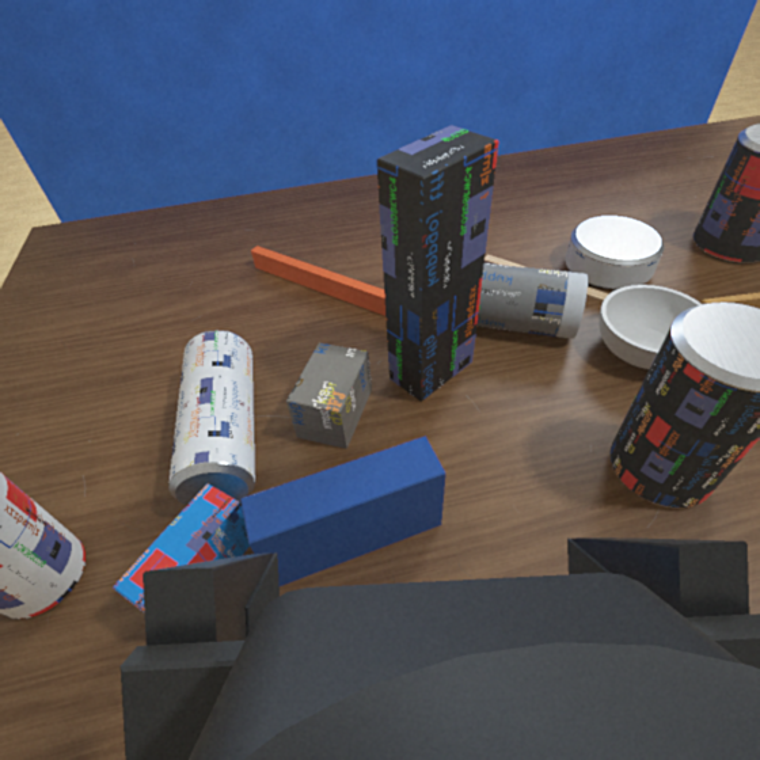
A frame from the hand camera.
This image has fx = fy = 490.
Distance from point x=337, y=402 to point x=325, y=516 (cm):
9.7
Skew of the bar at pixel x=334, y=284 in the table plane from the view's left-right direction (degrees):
33
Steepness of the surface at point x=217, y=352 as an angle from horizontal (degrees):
16
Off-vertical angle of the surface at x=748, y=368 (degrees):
90
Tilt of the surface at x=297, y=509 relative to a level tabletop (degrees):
0
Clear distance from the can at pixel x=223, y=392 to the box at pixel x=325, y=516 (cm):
3.3
